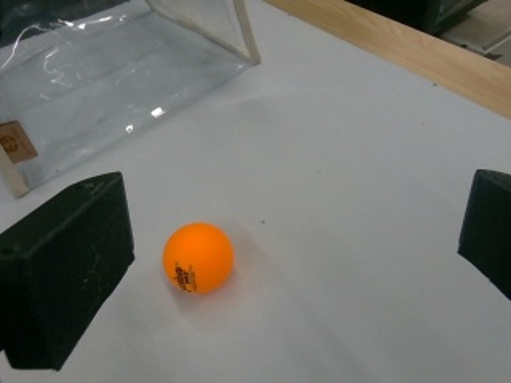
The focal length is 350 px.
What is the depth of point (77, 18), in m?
0.42
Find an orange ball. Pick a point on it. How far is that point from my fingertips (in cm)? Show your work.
Where the fingertips would meet: at (298, 211), depth ≈ 11.2 cm
Orange ball: at (197, 251), depth ≈ 18.4 cm
Ahead = object depth - fingertip depth = 18.4 - 11.2 = 7.2 cm
Right of the fingertips ≈ -4.8 cm
Down from the fingertips ≈ 2.5 cm
Total distance = sqrt(ahead^2 + right^2 + down^2) = sqrt(7.2^2 + (-4.8)^2 + 2.5^2) = 9.0 cm
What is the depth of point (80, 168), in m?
0.28
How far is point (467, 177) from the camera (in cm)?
24.3
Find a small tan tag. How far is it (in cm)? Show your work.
Position in the image: (8, 131)
Edge pixels: (3, 123), (25, 160)
Apparent span = sqrt((25 - 3)^2 + (160 - 123)^2) = 43 px
True span ≈ 3.0 cm
Distance = focal length * true span / apparent span = 350 * 3.0 / 43 = 24.4 cm
